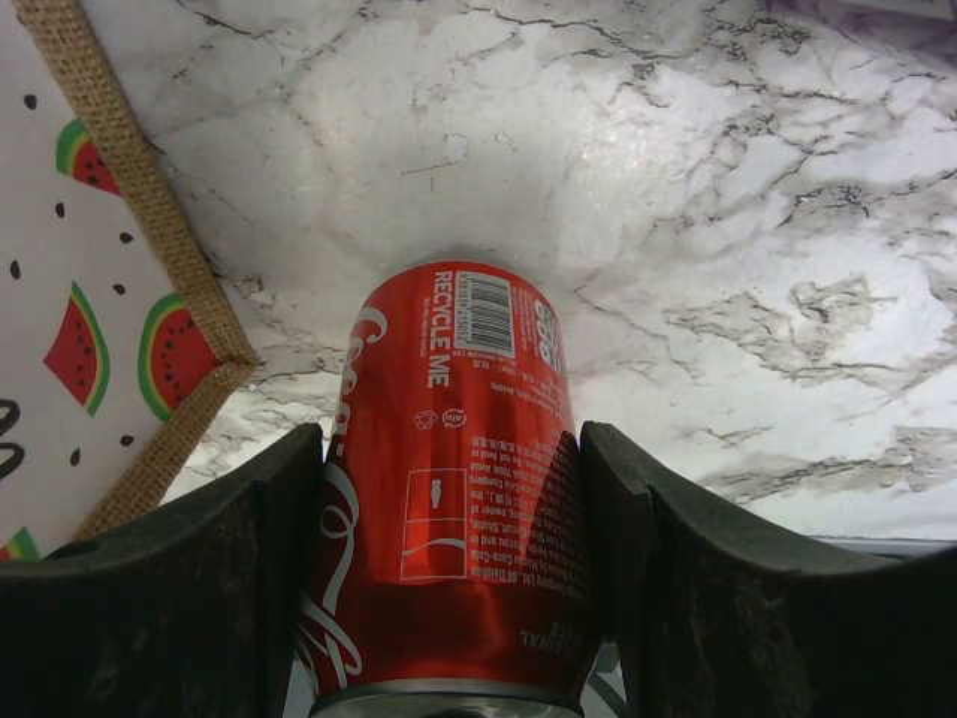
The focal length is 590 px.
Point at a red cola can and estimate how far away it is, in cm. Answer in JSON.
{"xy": [446, 605], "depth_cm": 9.9}
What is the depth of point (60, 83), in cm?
14.1
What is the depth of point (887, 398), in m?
0.22
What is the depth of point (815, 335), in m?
0.20
